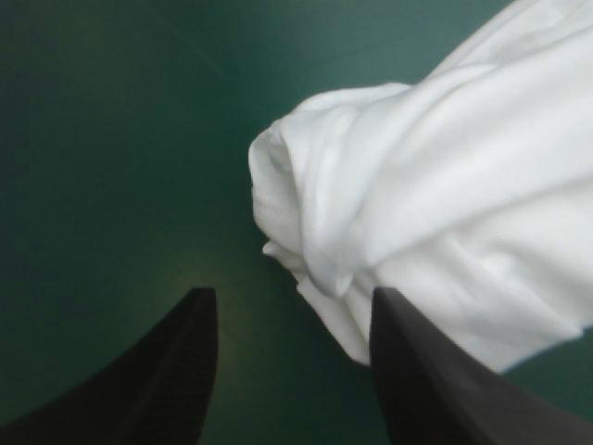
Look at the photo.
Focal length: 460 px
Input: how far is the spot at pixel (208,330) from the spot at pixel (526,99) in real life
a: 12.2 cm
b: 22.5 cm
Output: a
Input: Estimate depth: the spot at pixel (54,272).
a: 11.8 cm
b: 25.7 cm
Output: b
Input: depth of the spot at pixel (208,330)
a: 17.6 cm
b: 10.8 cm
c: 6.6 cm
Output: b
